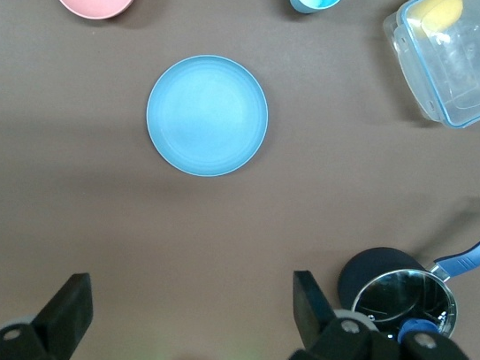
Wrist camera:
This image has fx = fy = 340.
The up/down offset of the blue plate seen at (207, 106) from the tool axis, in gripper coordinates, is 8.7 cm up.
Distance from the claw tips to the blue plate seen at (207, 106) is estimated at 44.0 cm.
